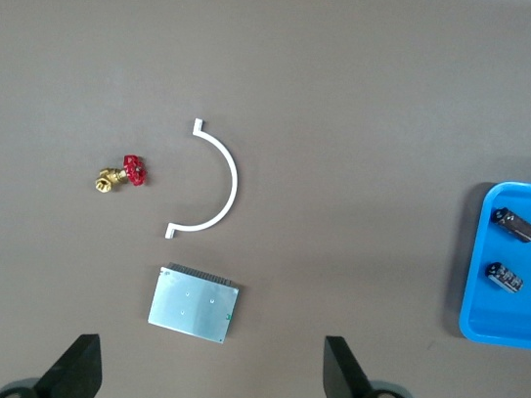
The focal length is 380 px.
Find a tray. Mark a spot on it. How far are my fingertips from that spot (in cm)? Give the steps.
Where the fingertips would meet: at (212, 356), depth ≈ 16.4 cm
Tray: at (478, 318), depth ≈ 63.0 cm
Forward = object depth - fingertip depth = 63.0 - 16.4 = 46.6 cm
Right of the fingertips ≈ 41.7 cm
Down from the fingertips ≈ 11.4 cm
Straight-line distance = √(forward² + right² + down²) = √(46.6² + 41.7² + 11.4²) = 63.6 cm
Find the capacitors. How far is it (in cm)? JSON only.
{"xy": [514, 223], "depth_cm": 57.8}
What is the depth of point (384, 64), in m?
0.587
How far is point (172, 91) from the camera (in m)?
0.608
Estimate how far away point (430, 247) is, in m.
0.623
